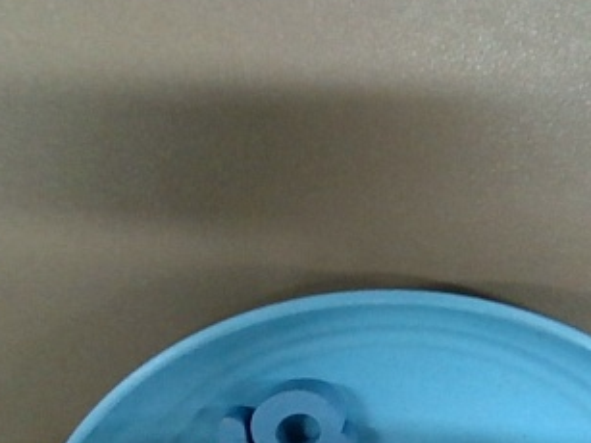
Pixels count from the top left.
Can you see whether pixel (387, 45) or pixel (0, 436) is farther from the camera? pixel (0, 436)
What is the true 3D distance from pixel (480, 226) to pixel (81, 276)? The distance is about 10.3 cm.
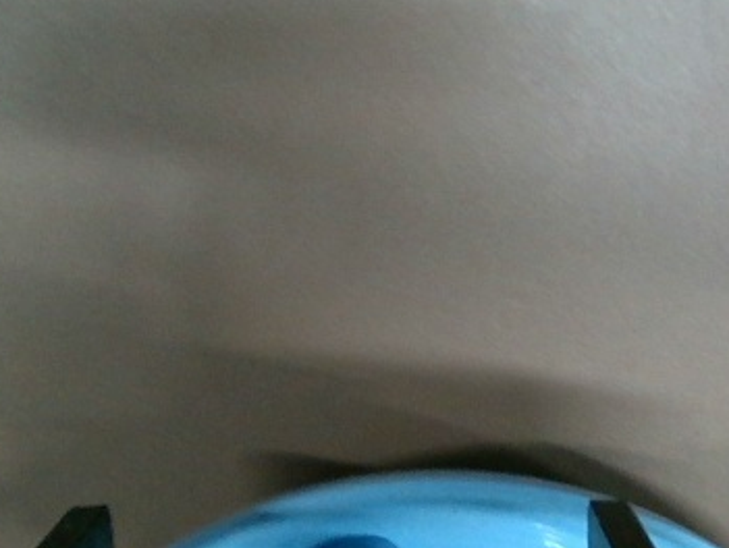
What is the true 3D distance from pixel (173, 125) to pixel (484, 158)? The distance is about 6.3 cm.
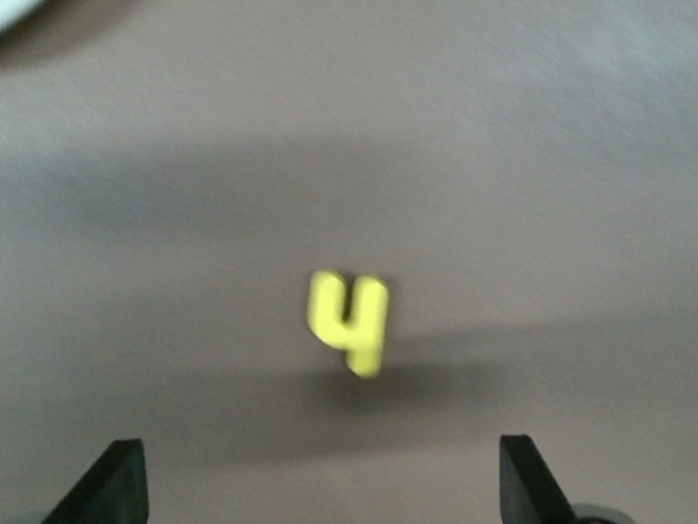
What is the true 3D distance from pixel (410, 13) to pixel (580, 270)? The distance is about 10.1 cm.
